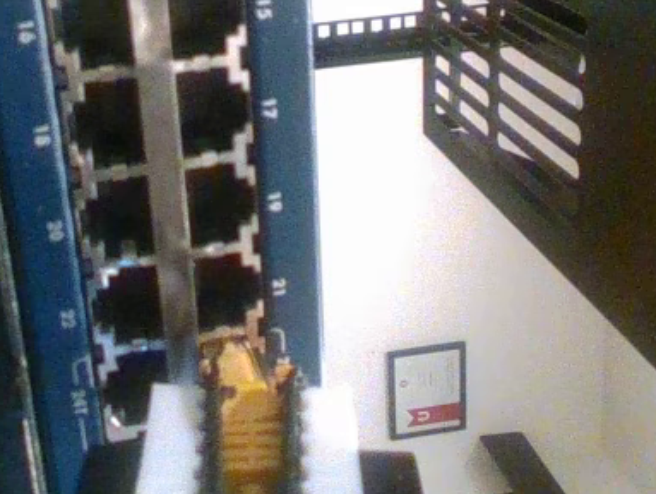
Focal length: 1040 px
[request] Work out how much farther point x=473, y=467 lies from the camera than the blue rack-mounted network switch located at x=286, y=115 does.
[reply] Around 177 in, I think.
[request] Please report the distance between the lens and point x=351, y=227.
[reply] Around 156 in.
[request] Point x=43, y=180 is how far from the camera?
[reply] Approximately 5 in.
